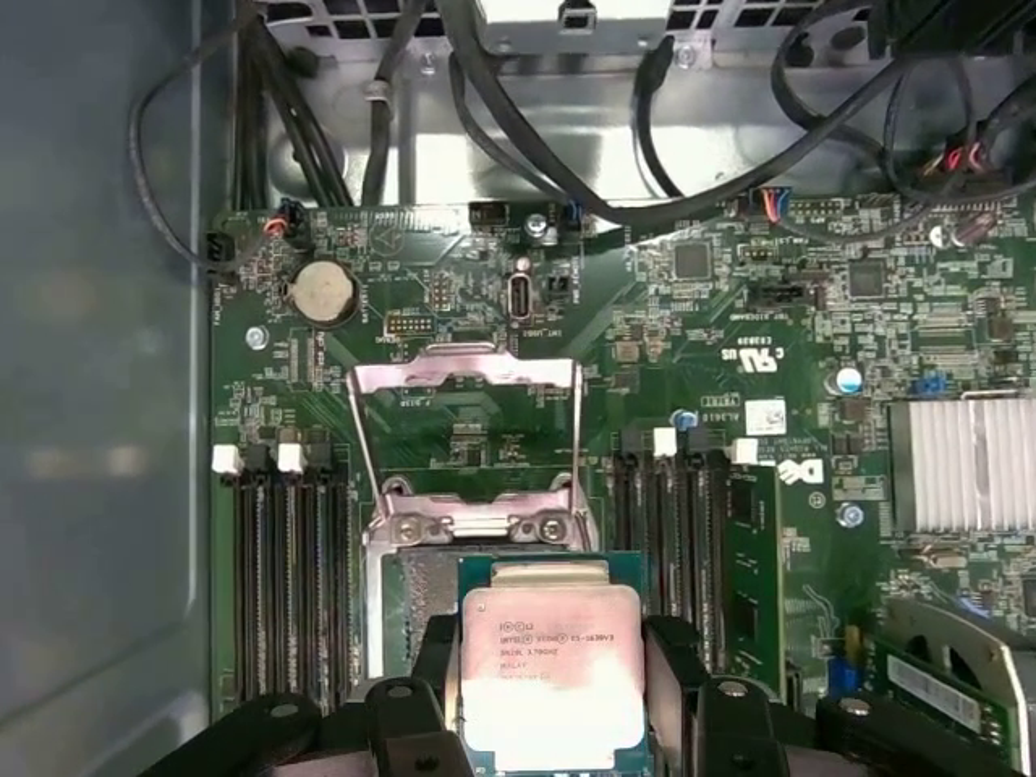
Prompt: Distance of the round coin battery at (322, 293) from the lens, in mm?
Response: 211 millimetres.

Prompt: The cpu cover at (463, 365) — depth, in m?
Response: 0.214 metres.

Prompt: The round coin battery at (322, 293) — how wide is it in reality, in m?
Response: 0.024 metres.

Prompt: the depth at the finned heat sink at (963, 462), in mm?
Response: 202 millimetres.

